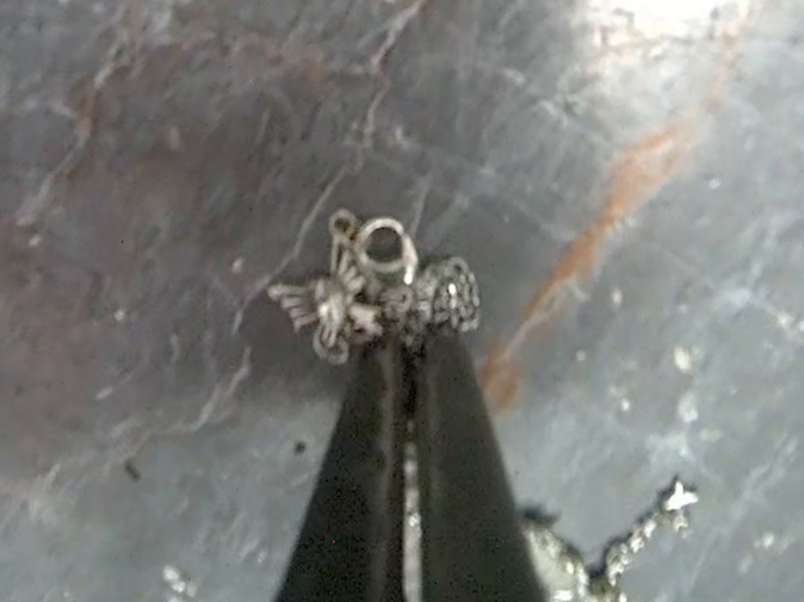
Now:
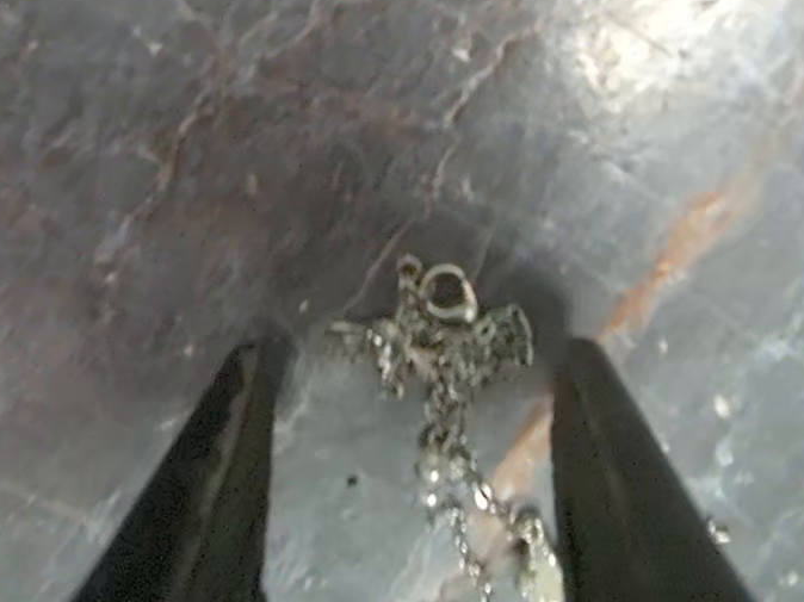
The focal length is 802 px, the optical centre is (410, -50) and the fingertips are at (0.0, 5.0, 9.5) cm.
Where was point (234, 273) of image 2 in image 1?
[162, 233]
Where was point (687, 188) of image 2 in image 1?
[633, 129]
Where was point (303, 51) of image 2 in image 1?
out of view
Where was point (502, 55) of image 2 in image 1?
out of view
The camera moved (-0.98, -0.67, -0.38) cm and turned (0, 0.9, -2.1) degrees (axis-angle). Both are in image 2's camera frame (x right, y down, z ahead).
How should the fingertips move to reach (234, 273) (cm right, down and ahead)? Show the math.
In image 1: (162, 233)
Lens distortion: small
Corrected for the turn = (162, 233) rotated by (0, -0.9, 2.1) degrees = (138, 225)
Shift in x = 138 - 234 = -96 px
Pixels from centre = 138 - 410 = -272 px
Depth = (focal length × move right - pixels from centre × move ahead) / shift = (802 × (-0.98) - (-272) × (-0.38)) / (-96) = (-785.96 - 103.36) / (-96) = -889.32 / (-96) = 9.3 cm
Right of the camera ≈ -2.0 cm
Down from the camera ≈ 3.5 cm
From the fingertips = (right, down, depth) - fingertips = (-2.0, 3.5, 9.3) - (0.0, 5.0, 9.5) = (-2.0, -1.5, -0.2) cm
If I closed now, would that point be between the fingertips? maybe
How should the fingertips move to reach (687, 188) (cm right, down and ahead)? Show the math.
In image 1: (633, 129)
Lens distortion: small
Corrected for the turn = (633, 129) rotated by (0, -0.9, 2.1) degrees = (613, 136)
Shift in x = 613 - 687 = -74 px
Pixels from centre = 613 - 410 = 203 px
Depth = (focal length × move right - pixels from centre × move ahead) / shift = (802 × (-0.98) - 203 × (-0.38)) / (-74) = (-785.96 - (-77.14)) / (-74) = -708.82 / (-74) = 9.6 cm
Right of the camera = (x - centre x) × depth / focal length = (687 - 410) × 9.6 / 802 = 3.3 cm
Down from the camera = (y - centre y) × depth / focal length = (188 - (-50)) × 9.6 / 802 = 2.8 cm
From the fingertips = (right, down, depth) - fingertips = (3.3, 2.8, 9.6) - (0.0, 5.0, 9.5) = (3.3, -2.2, 0.1) cm
If I closed now, would that point be between the fingertips? no
